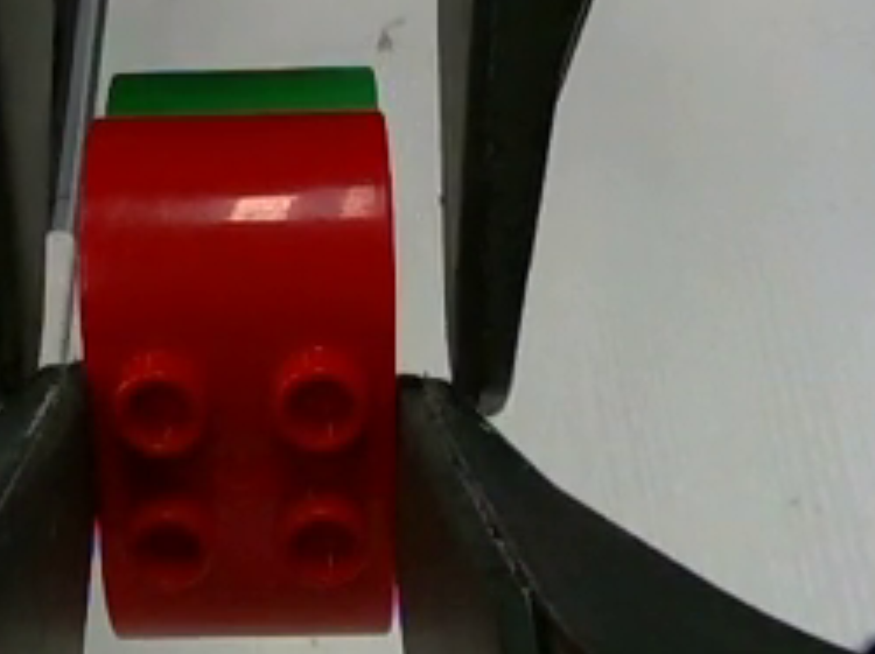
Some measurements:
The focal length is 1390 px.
will need to grip the red lego, how wide is it
Measure in centimetres. Digits only.
3.1
Quick one: depth of the red lego, in centimetres? Digits only.
13.8
Report the longest visible dimension of the red lego. Measure in centimetres. Digits only.
5.7
